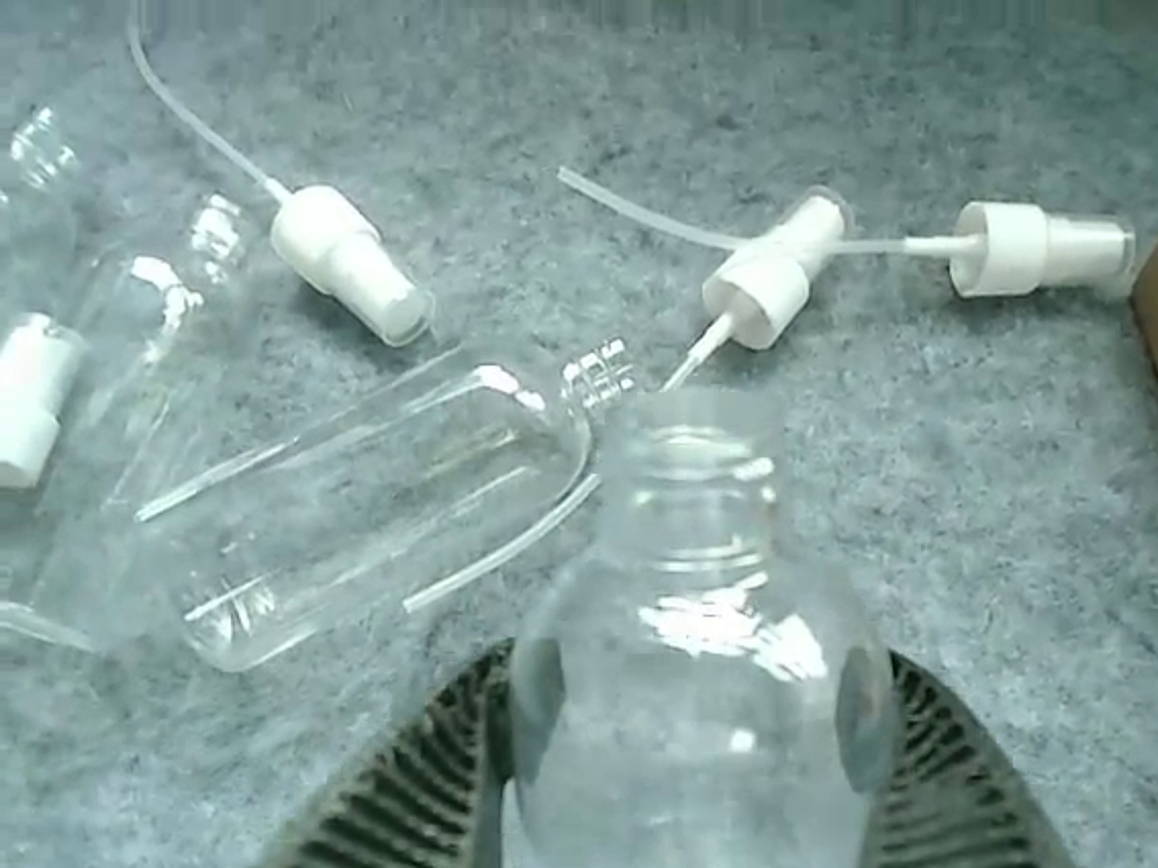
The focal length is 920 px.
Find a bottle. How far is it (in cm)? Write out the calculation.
Location: (342, 515)
Edges: (164, 604), (629, 374)
Apparent size = √((629 − 164)² + (604 − 374)²) = 519 px
True size ≈ 12.6 cm
Depth = focal length × true size / apparent size = 920 × 12.6 / 519 = 22.3 cm
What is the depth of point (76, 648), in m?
0.22
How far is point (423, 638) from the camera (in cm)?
21.8
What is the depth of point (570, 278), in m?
0.25
